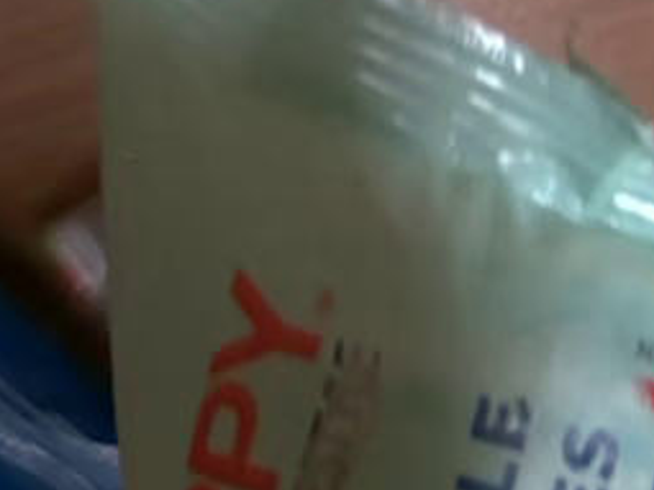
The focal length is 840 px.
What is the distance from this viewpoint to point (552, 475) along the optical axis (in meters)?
0.06

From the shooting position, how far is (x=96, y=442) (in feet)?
0.76

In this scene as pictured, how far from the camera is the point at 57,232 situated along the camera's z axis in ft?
0.83

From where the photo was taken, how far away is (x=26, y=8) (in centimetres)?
24.2

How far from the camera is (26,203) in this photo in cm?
25.1

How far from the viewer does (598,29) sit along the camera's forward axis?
261 mm

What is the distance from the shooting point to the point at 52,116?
0.25 meters
